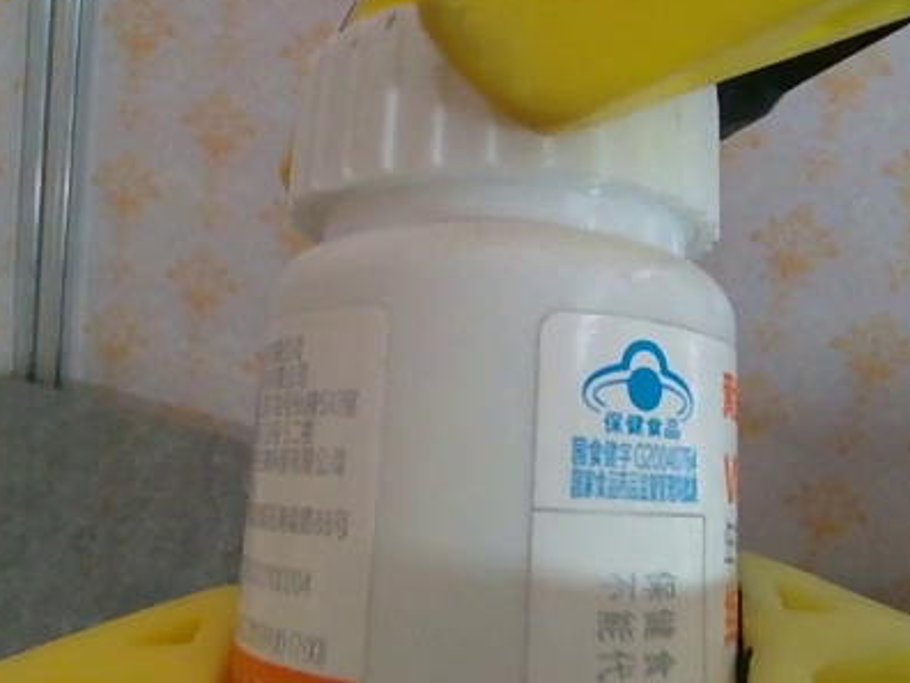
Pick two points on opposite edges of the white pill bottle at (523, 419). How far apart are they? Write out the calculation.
Actual span: about 4.0 cm
Endpoints: (258, 419), (736, 419)
Apparent span = 736 - 258 = 478 px
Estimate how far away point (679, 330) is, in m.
0.070
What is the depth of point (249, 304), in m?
0.708
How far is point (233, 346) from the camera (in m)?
0.719
